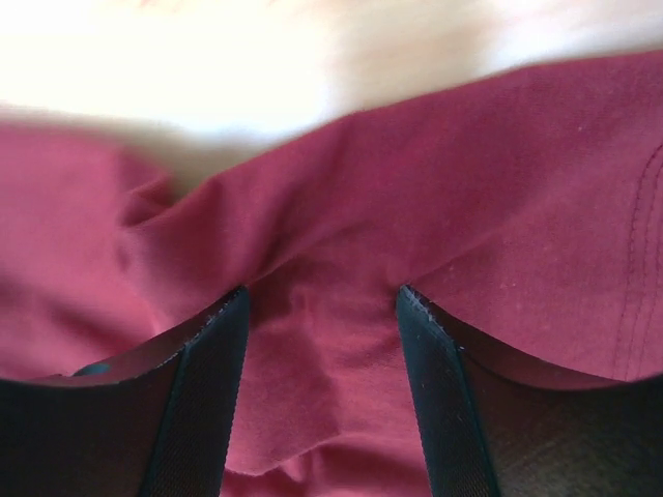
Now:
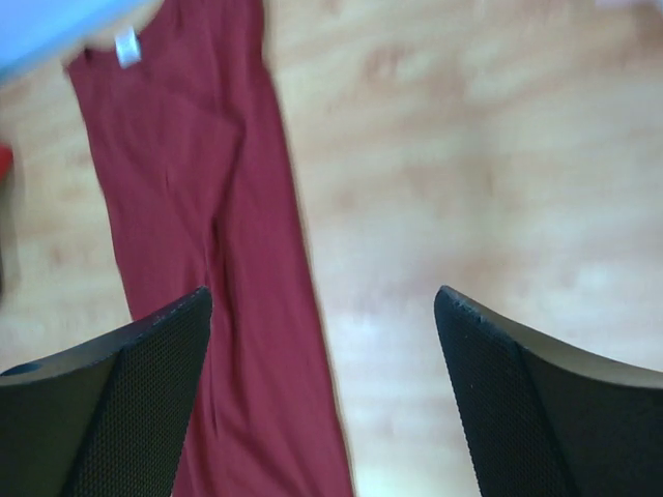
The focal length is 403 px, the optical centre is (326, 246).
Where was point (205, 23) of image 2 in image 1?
out of view
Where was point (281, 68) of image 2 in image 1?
out of view
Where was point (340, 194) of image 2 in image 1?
out of view
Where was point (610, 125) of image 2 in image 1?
out of view
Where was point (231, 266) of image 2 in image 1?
out of view
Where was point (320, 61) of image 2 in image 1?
out of view
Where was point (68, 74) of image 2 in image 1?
out of view
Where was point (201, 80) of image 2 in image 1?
out of view
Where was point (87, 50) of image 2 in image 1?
out of view
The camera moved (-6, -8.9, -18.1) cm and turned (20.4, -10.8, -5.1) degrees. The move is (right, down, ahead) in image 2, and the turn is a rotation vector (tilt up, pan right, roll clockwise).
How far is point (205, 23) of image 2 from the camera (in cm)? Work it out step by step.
Match in image 1: out of view, so can't triangulate
Depth by eye ≈ 37.1 cm
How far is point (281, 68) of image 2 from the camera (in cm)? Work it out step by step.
Match in image 1: out of view, so can't triangulate
Depth by eye ≈ 34.9 cm
